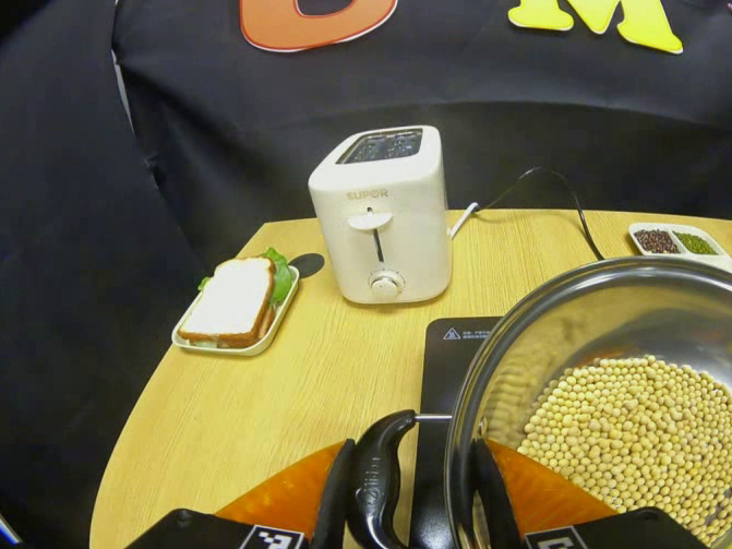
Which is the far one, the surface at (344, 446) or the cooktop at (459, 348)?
cooktop at (459, 348)
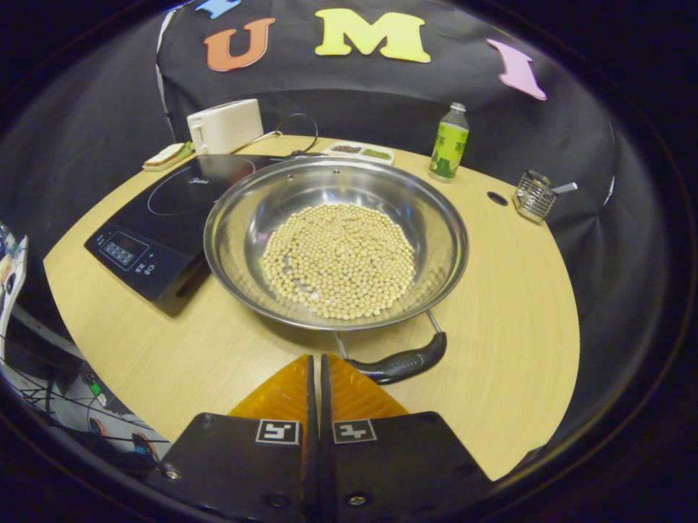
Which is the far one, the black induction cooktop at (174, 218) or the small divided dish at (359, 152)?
small divided dish
